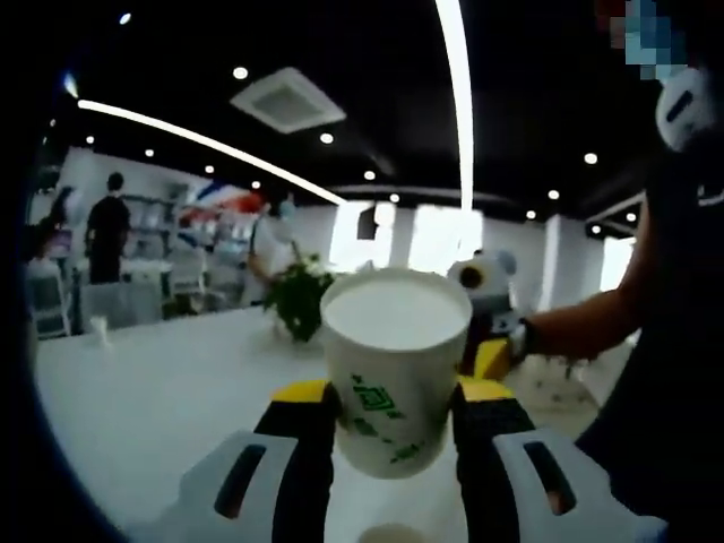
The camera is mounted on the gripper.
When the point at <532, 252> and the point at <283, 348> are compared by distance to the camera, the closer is the point at <283, 348>.
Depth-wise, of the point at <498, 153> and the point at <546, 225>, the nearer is the point at <498, 153>.
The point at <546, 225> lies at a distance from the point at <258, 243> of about 5.60 meters.
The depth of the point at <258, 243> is 1.42 meters.
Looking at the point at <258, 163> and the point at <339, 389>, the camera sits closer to the point at <339, 389>.
